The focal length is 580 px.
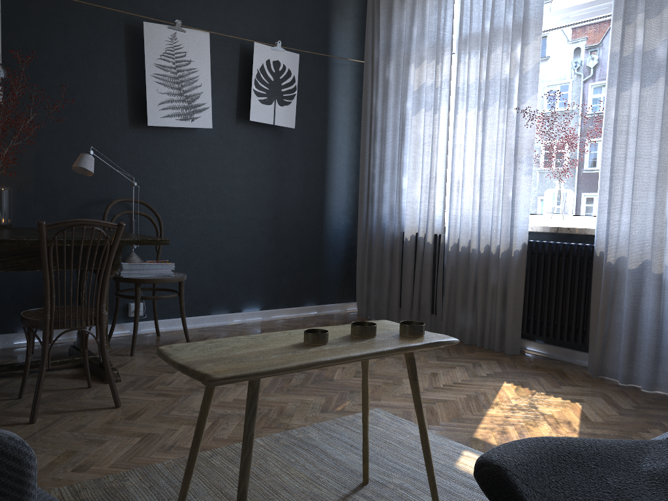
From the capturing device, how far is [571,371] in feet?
11.1

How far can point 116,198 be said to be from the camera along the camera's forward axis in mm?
3810

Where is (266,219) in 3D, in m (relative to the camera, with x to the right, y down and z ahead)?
(-0.53, -0.32, 4.54)

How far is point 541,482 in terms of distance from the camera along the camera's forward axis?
430 mm

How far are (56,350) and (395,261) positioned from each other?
246 cm

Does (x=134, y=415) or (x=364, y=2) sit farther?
(x=364, y=2)

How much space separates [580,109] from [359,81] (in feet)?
6.82

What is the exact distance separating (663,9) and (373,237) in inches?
98.0

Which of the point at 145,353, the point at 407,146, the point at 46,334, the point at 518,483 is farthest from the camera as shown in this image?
the point at 407,146

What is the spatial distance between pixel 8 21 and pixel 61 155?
2.60 ft

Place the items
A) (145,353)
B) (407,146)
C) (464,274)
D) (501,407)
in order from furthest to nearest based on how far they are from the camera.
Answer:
(407,146), (464,274), (145,353), (501,407)

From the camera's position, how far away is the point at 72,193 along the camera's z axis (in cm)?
364

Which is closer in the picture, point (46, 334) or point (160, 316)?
point (46, 334)

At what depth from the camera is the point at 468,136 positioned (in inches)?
155

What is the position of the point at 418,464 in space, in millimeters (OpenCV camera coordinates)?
(298, 722, 2044)

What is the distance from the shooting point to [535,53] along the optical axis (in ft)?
11.7

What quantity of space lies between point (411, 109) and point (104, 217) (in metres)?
2.36

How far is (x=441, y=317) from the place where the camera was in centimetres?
443

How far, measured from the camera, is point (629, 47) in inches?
121

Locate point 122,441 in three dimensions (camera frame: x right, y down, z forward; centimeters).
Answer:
(-79, 68, 215)

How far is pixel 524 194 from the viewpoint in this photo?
3.64 metres

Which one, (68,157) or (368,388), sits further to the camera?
(68,157)

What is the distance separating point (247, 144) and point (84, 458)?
9.35 ft
